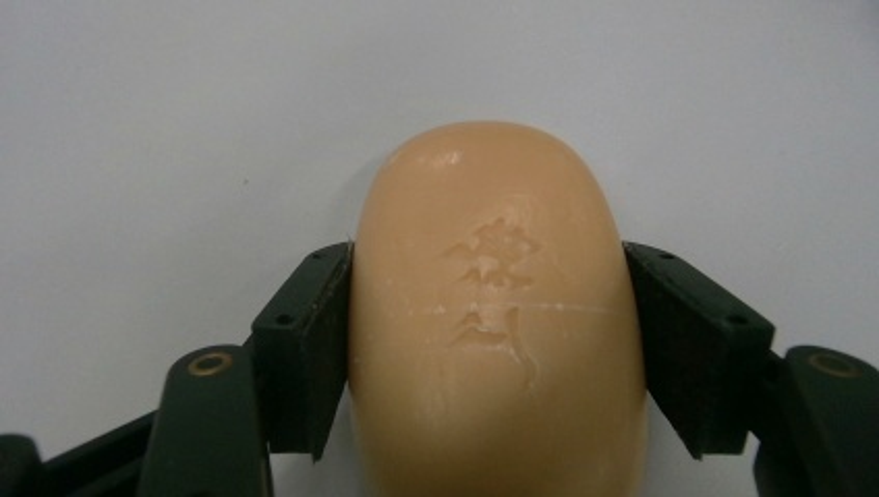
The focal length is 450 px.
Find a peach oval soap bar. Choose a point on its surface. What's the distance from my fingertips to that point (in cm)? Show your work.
Where the fingertips would meet: pixel (478, 278), depth ≈ 11.4 cm
Peach oval soap bar: pixel (496, 367), depth ≈ 6.7 cm
Forward = object depth - fingertip depth = 6.7 - 11.4 = -4.7 cm
Right of the fingertips ≈ -0.1 cm
Down from the fingertips ≈ 1.0 cm
Distance = sqrt(forward^2 + right^2 + down^2) = sqrt((-4.7)^2 + (-0.1)^2 + 1.0^2) = 4.8 cm
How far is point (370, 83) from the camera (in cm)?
13.3
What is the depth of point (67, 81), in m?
0.14
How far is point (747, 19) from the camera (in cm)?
13.9
